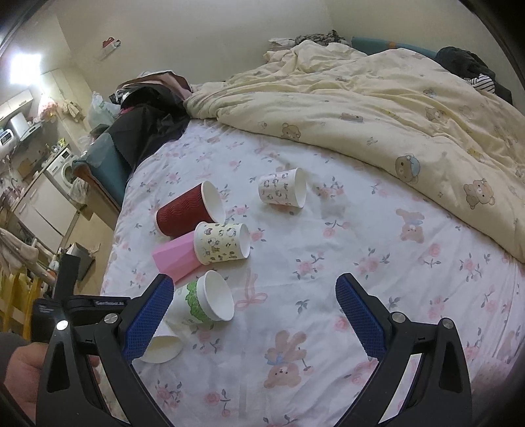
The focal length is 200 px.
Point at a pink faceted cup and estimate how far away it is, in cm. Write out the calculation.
Location: (176, 258)
Opposite edges: (171, 240), (186, 275)
Size in pixels = √((186 - 171)² + (275 - 240)²) = 38 px
True size ≈ 6.1 cm
Depth = focal length × true size / size in pixels = 200 × 6.1 / 38 = 32.1 cm
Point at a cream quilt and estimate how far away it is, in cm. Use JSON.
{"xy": [394, 108], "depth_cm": 36.9}
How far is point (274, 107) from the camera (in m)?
0.485
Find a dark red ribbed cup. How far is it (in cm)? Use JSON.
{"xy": [187, 213], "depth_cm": 33.7}
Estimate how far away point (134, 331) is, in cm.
6.3
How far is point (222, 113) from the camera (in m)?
0.641
